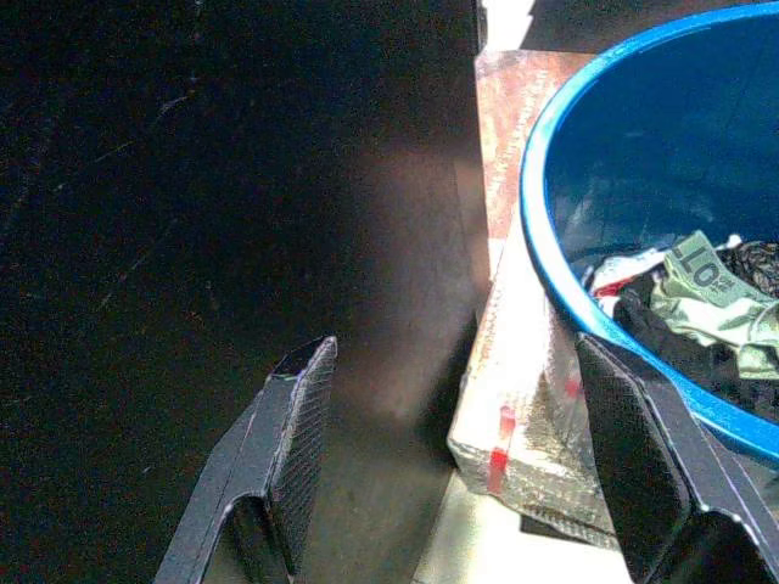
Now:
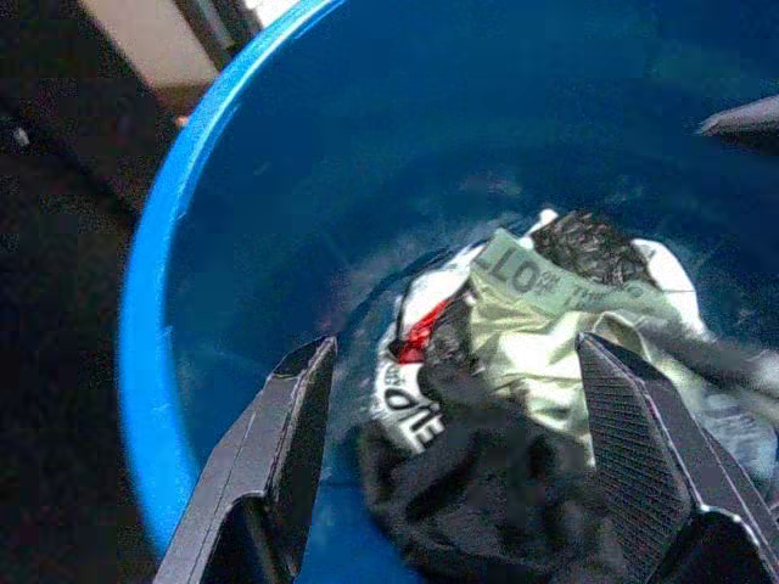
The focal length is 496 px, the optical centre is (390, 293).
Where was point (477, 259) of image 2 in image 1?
[675, 249]
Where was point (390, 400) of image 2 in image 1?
hidden
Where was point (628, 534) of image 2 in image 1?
on the gripper
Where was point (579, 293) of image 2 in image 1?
[747, 297]
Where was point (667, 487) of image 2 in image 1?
on the gripper
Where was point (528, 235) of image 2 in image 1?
[714, 248]
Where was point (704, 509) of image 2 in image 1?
on the gripper
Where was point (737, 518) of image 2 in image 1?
on the gripper
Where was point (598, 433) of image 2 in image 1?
on the gripper
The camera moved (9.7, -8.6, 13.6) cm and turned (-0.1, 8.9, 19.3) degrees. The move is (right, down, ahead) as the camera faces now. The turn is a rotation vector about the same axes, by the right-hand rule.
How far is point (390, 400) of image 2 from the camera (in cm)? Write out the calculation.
Same point in image 1: hidden, so can't triangulate
Depth ≈ 29.2 cm
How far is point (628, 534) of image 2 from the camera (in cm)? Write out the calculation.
Same point in image 1: it moves with the camera, so can't triangulate
Depth ≈ 8.3 cm
